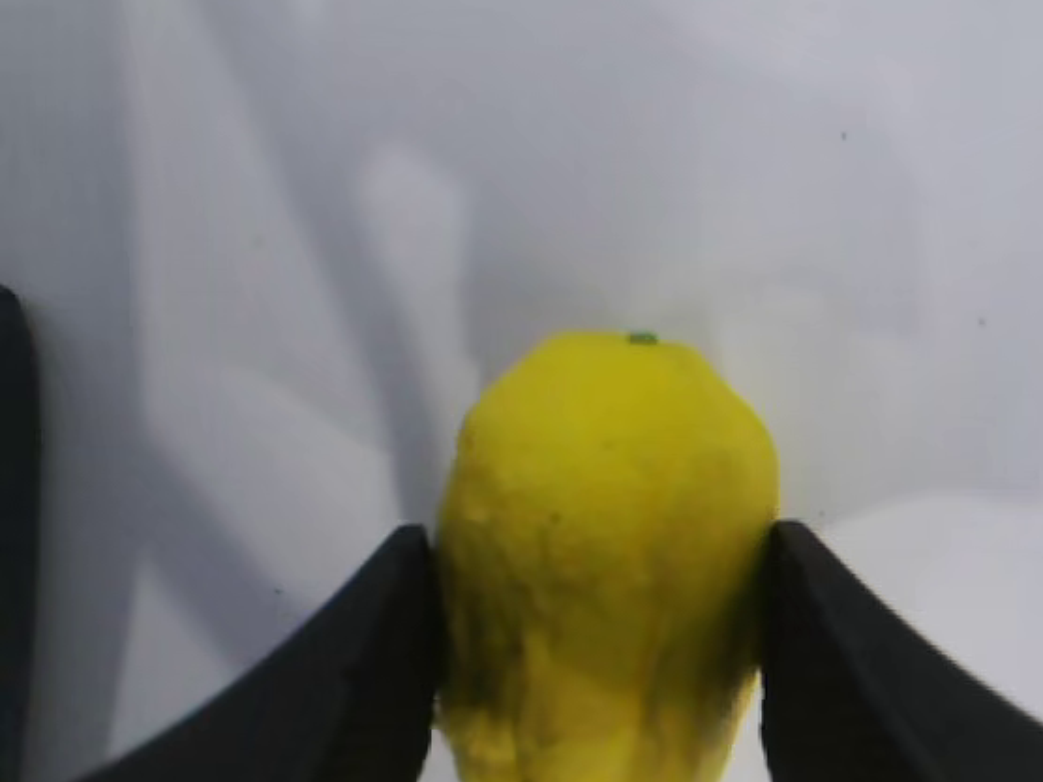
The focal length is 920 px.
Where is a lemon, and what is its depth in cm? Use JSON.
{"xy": [610, 503], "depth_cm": 10.1}
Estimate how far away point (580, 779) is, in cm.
10.7
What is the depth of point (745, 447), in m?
0.113
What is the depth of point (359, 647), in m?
0.087
